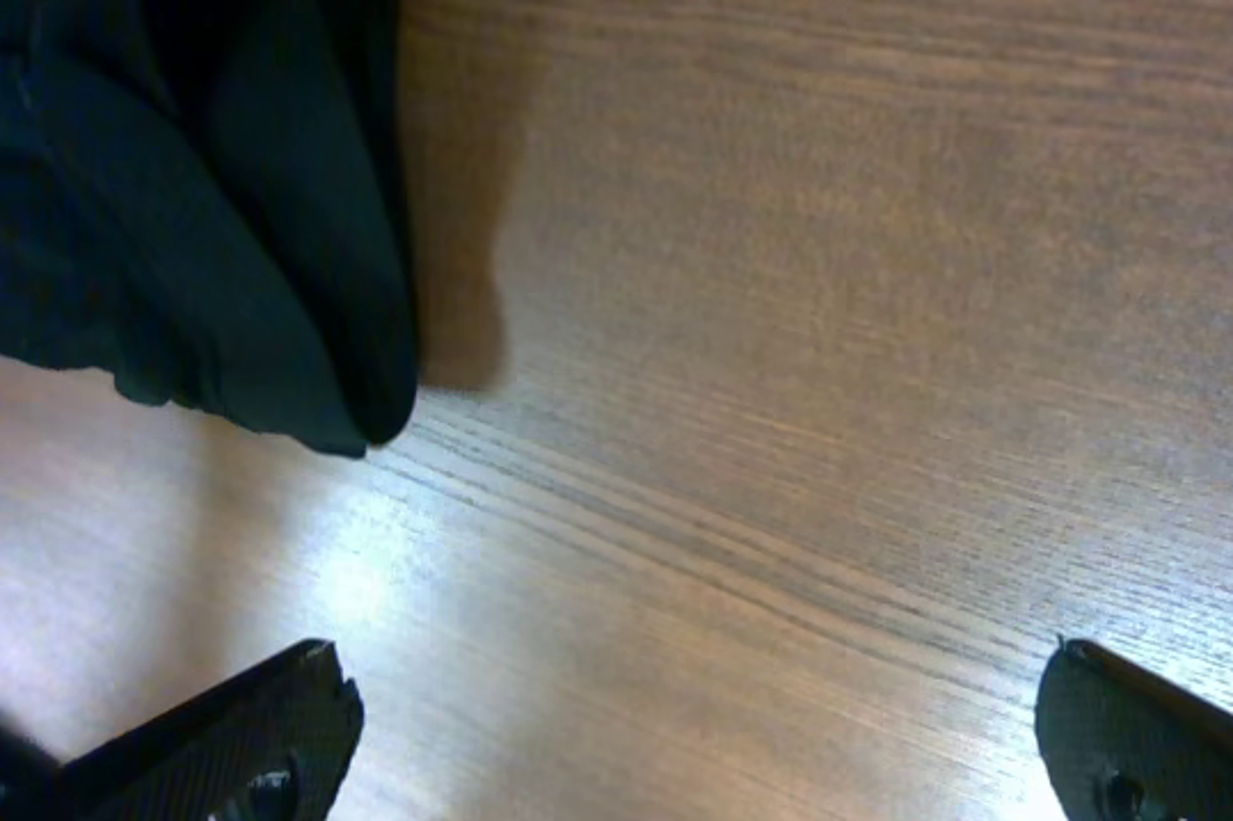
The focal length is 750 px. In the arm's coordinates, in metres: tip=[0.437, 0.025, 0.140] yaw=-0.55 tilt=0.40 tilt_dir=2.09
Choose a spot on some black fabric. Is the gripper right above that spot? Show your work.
Black fabric: pixel (188, 254)
Spot straight below the gripper: (864, 415)
Error right in the picture: about -0.230 m
Error up in the picture: about 0.047 m
Picture right, in the arm's axes = (cos(yaw), sin(yaw)) = (cos(-0.55), sin(-0.55)) = (0.853, -0.523)
Picture up, in the arm's axes = (-sin(yaw), cos(yaw)) = (0.523, 0.853)
Move = error right * picture right + error up * picture up = -0.230 * (0.853, -0.523) + 0.047 * (0.523, 0.853) = (-0.172, 0.160) m
Goal = tip + move = (0.437, 0.025) + (-0.172, 0.160) = (0.265, 0.185) m
Distance to move = sqrt((-0.172)^2 + 0.160^2) = 0.235 m
Lined up (within 0.02 m)? 0.235 >= 0.02, so no
